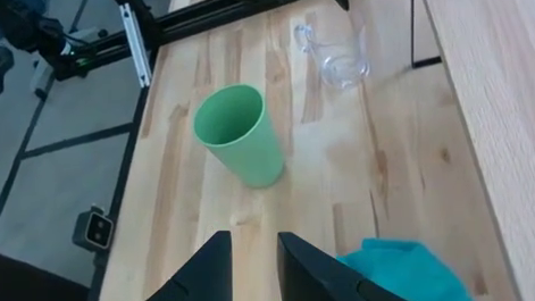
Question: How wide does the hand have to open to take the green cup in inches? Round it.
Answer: 3 inches

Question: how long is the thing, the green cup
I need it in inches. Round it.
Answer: Around 5 inches, longest side.

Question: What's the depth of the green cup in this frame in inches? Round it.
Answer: Around 18 inches.

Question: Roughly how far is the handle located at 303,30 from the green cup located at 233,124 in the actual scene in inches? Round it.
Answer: Best guess: 10 inches.

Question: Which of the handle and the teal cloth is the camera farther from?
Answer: The handle is further.

